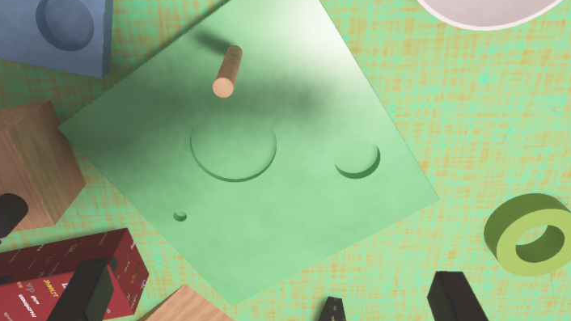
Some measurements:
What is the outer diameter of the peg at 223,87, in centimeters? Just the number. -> 1
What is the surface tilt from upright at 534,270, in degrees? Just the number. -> 90
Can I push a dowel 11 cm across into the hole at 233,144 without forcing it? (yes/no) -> No
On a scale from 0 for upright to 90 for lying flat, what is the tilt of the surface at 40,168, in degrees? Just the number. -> 0
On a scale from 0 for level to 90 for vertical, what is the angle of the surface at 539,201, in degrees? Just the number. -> 90
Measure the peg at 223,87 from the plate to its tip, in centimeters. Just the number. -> 6
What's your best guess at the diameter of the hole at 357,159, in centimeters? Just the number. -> 3
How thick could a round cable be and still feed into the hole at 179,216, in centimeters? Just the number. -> 1
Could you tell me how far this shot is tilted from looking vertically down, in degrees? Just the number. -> 28
